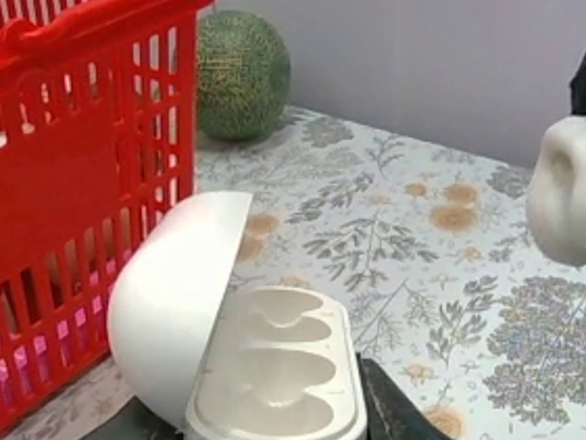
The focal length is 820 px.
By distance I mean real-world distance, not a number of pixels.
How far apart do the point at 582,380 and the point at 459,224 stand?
0.197 metres

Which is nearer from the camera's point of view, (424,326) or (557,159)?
(557,159)

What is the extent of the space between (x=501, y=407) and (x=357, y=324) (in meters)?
0.119

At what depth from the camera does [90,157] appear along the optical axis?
0.464 m

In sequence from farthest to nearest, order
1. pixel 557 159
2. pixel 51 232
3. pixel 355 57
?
pixel 355 57, pixel 51 232, pixel 557 159

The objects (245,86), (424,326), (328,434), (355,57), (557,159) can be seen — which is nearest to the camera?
(328,434)

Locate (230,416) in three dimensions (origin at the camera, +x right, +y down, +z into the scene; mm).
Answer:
(-8, 24, 99)

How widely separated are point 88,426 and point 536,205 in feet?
1.399

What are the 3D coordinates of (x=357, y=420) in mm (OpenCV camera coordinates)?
(8, 26, 106)

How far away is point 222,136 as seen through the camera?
804 mm

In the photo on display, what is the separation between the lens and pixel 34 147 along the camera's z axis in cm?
42.6

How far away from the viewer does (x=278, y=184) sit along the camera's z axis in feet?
2.462

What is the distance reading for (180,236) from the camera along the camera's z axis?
0.363 feet

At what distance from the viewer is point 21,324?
0.469 meters

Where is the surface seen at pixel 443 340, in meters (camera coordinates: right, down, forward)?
(0.103, 0.083, 0.557)

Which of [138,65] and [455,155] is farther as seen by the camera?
[455,155]

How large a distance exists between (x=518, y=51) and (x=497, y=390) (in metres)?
0.367

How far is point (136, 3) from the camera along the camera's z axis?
44.1 cm

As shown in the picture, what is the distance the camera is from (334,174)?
761 millimetres

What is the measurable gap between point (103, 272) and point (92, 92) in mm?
121

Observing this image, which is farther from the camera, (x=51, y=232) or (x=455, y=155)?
(x=455, y=155)

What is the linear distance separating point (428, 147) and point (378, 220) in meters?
0.143

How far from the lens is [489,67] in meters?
0.783
